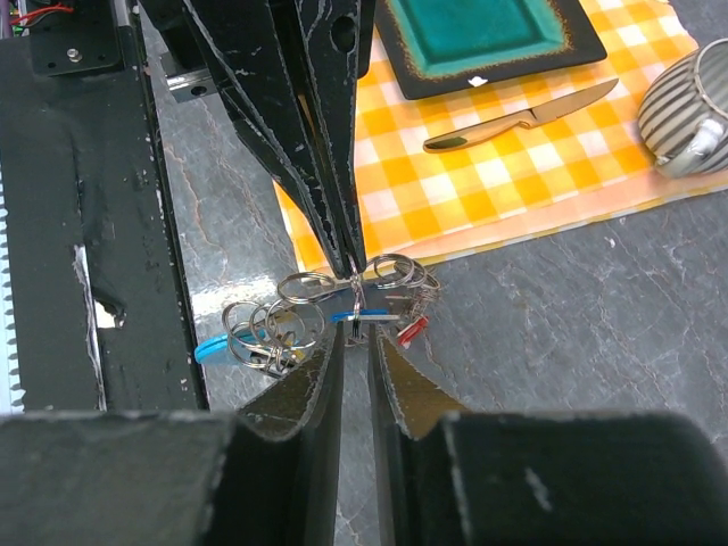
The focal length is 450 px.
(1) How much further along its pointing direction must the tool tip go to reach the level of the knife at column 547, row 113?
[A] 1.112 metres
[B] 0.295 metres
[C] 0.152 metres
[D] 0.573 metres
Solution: B
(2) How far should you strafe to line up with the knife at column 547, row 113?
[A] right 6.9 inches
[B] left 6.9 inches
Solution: A
